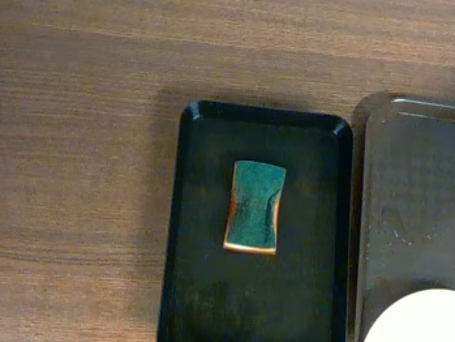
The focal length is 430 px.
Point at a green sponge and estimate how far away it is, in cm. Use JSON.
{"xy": [258, 176], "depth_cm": 45.4}
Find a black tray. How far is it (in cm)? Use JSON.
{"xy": [253, 313], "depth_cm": 45.9}
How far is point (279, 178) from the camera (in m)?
0.460
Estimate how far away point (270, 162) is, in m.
0.489
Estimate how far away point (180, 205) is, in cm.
46.7
